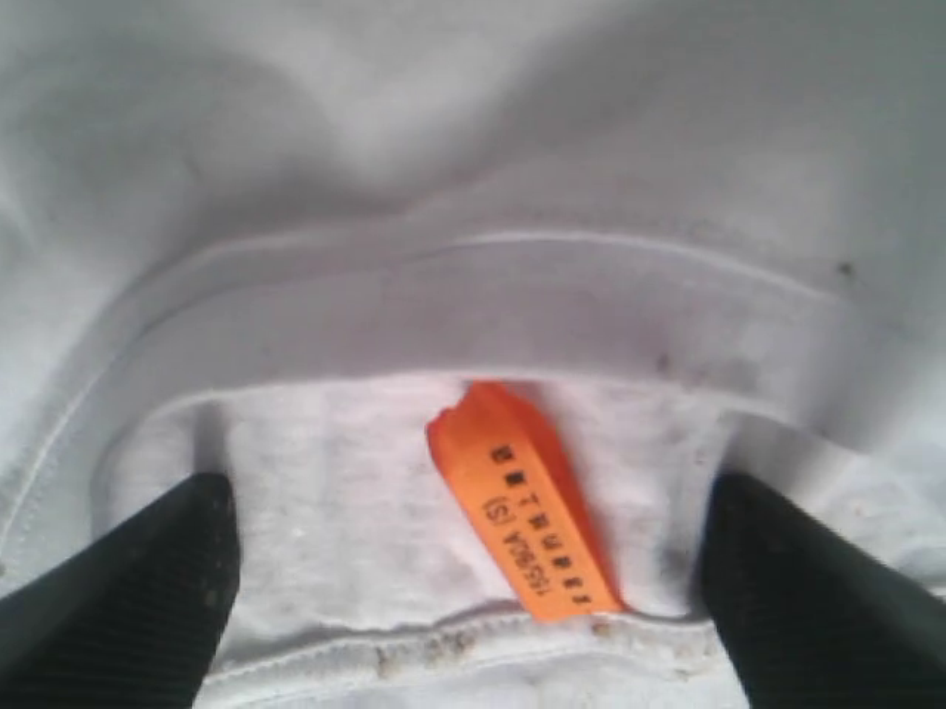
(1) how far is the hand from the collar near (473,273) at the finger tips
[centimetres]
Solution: Around 4.8 centimetres to the collar near (473,273).
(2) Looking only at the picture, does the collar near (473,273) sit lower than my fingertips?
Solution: No.
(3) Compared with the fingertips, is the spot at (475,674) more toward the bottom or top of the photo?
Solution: The spot at (475,674) is closer to the bottom edge than the fingertips.
